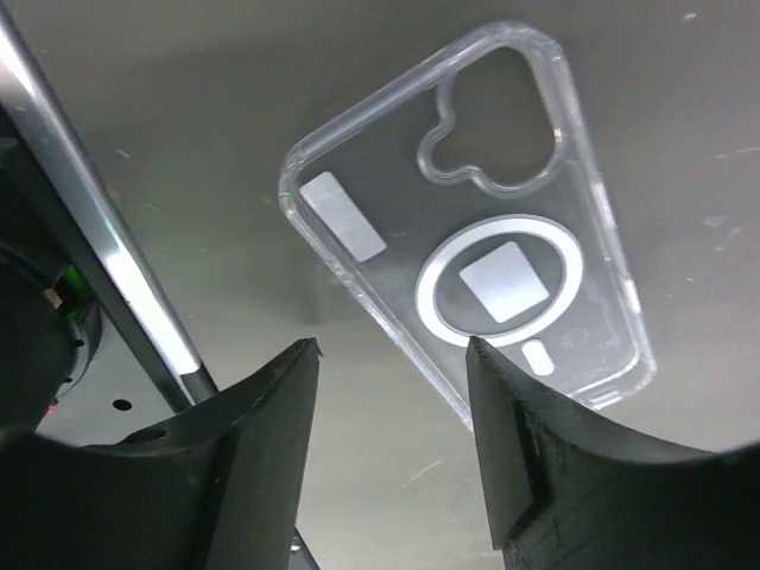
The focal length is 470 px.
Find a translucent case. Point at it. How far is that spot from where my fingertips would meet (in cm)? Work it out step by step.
Where the fingertips would meet: at (389, 345), depth ≈ 14.9 cm
Translucent case: at (453, 255), depth ≈ 14.5 cm
Ahead = object depth - fingertip depth = 14.5 - 14.9 = -0.4 cm
Right of the fingertips ≈ 2.0 cm
Down from the fingertips ≈ -2.8 cm
Straight-line distance = sqrt(ahead^2 + right^2 + down^2) = sqrt((-0.4)^2 + 2.0^2 + (-2.8)^2) = 3.5 cm
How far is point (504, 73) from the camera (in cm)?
11.3
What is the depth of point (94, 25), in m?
0.099
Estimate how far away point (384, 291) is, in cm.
15.2
